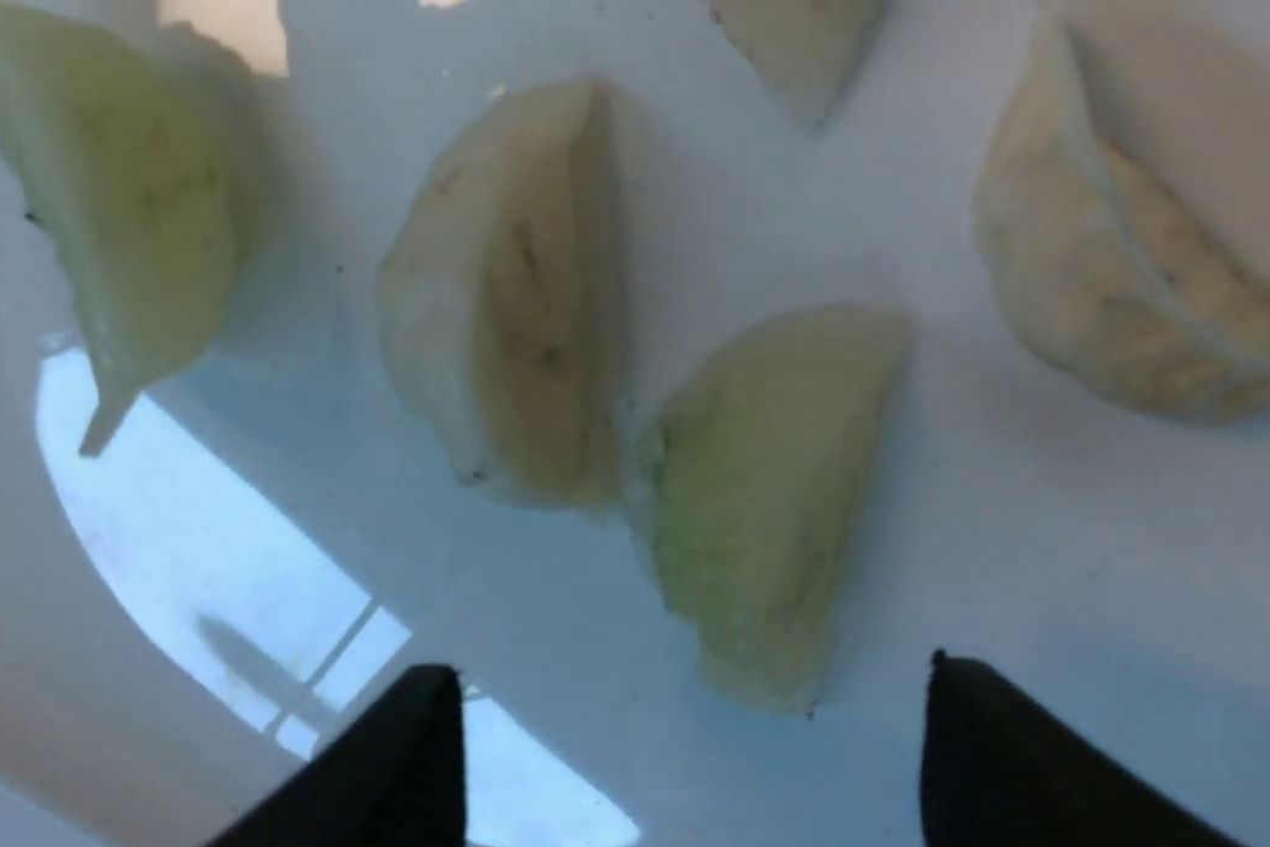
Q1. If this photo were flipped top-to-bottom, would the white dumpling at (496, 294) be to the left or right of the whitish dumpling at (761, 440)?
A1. left

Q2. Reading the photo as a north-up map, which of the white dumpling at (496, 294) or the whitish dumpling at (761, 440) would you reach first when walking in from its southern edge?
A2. the whitish dumpling

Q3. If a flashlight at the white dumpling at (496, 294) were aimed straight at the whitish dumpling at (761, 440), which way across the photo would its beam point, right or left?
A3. right

